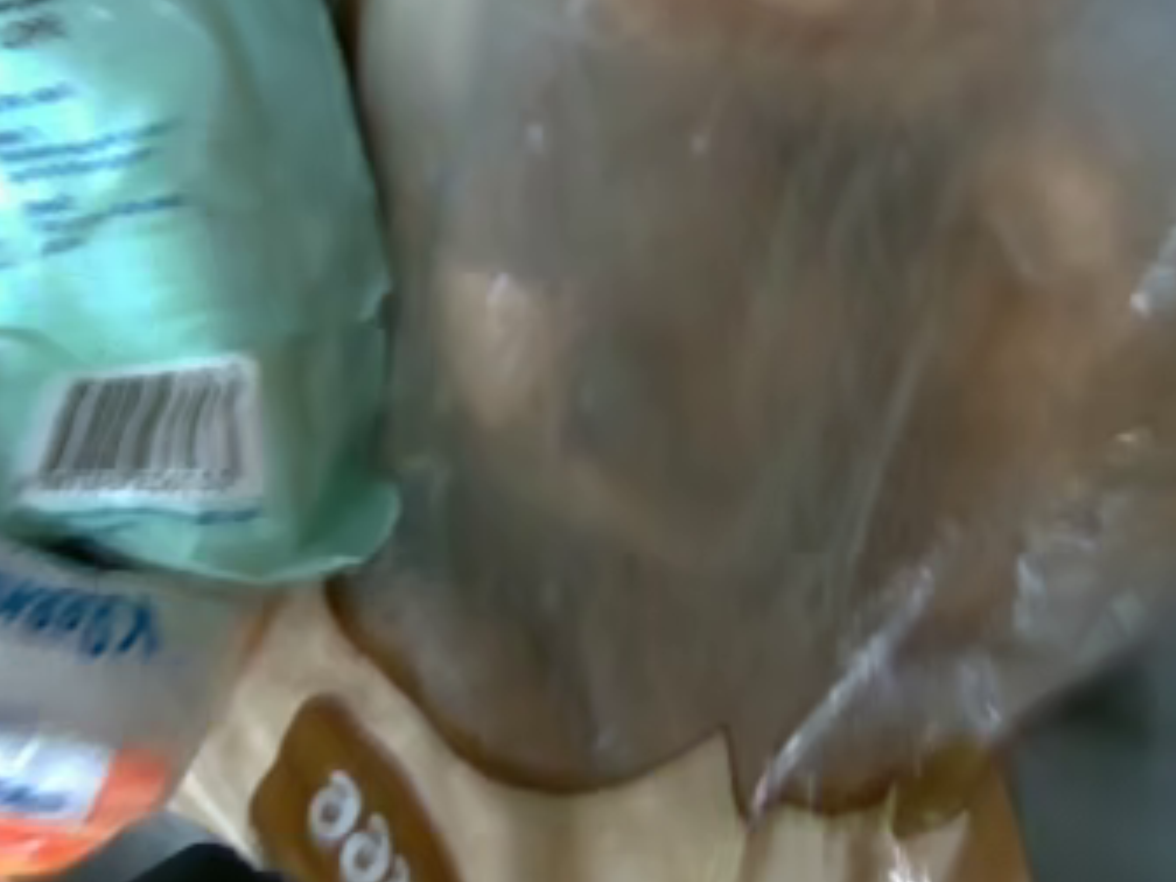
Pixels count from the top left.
[request] I'd like to know the width of the label located at (145, 439). Give it in centimeters. Number only.
[reply] 1.5
[request] How far away does the label located at (145, 439) sit from the point where this was shot in centimeters? Number only.
[reply] 12.5
